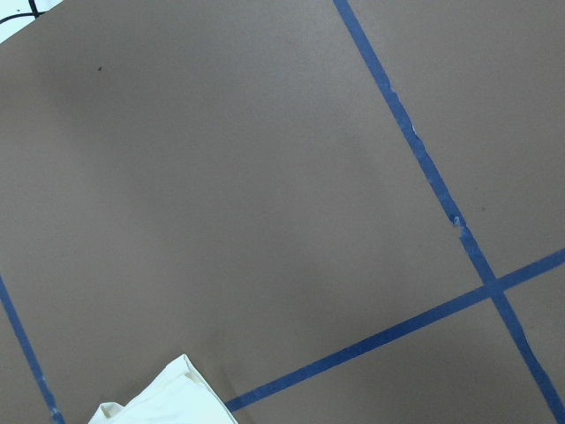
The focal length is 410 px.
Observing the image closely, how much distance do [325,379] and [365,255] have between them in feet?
0.349

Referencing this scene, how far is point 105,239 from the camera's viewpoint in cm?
37.3

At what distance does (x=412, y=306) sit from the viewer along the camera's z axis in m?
0.323

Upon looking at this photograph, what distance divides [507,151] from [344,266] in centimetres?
15.3

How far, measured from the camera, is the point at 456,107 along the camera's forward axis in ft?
1.052

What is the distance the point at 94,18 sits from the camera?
381 mm

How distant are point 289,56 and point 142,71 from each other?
135 mm

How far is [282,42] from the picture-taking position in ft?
1.141

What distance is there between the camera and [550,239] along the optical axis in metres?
0.306

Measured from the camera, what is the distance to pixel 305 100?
0.343 m

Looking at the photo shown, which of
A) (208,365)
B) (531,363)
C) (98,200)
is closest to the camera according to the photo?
(531,363)

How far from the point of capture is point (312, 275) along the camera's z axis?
338mm

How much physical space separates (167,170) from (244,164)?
7.2cm

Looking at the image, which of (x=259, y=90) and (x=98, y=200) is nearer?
(x=259, y=90)

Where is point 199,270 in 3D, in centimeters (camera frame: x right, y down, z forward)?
(-7.4, 5.2, 35.6)

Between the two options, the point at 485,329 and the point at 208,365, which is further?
the point at 208,365

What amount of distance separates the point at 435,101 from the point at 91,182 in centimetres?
30.9

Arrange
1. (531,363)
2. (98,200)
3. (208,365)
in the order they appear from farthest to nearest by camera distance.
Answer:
(98,200), (208,365), (531,363)

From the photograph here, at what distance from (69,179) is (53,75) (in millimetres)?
102

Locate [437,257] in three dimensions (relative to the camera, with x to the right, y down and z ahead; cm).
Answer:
(12.1, 3.7, 32.1)

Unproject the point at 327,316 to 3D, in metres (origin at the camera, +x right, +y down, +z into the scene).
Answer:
(0.036, 0.087, 0.335)

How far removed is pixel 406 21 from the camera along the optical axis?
329 mm

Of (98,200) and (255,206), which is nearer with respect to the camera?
(255,206)
